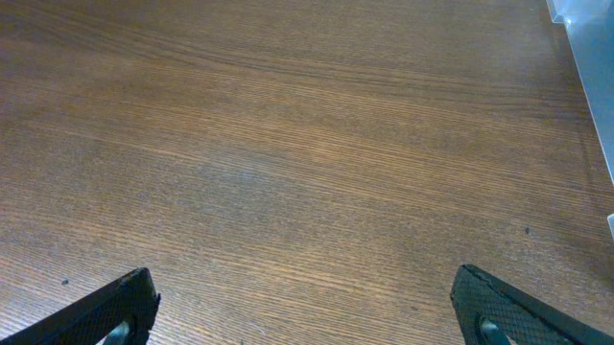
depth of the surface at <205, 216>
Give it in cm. Around 23.6 cm.
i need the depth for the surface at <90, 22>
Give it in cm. 35.0 cm.
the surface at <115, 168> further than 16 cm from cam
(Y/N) Y
